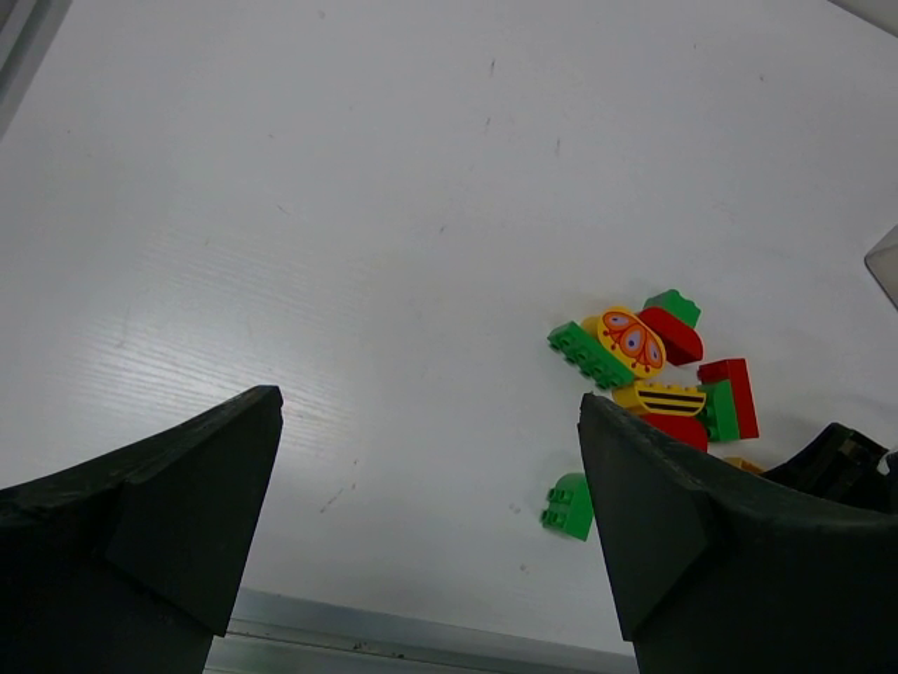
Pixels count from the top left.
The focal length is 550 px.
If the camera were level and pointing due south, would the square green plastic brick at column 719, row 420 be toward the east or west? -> West.
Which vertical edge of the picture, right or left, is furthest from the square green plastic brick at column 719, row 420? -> Left.
